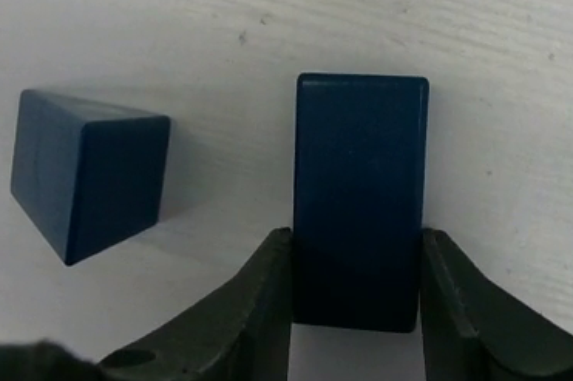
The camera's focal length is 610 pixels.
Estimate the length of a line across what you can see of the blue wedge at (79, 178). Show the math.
Physical size: about 3.8 cm
Edges: (11, 170), (163, 190)
Size in pixels = sqrt((163 - 11)^2 + (190 - 170)^2) = 153 px
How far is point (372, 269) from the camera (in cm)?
14.1
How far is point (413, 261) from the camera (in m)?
0.14
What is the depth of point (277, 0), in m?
0.14
